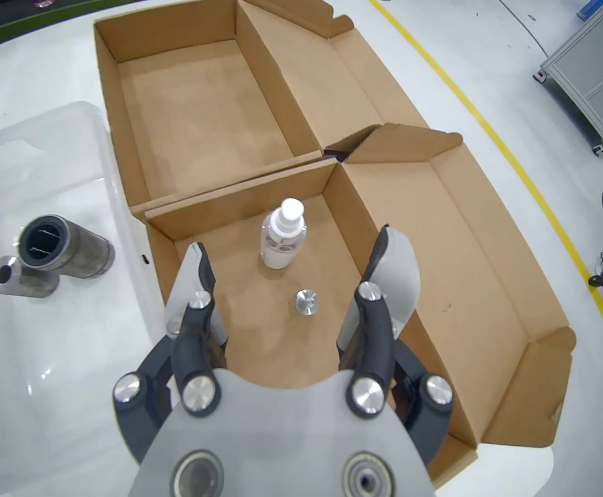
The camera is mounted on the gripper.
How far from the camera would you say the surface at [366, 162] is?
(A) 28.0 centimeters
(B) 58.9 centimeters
A
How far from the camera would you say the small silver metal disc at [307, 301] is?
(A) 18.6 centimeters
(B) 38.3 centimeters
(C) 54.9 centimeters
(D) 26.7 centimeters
D
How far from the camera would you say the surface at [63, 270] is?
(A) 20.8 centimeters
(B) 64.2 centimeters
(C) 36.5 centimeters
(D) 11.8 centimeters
A
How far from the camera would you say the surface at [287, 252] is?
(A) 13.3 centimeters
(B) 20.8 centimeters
B
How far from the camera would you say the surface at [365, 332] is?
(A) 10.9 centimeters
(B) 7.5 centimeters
B
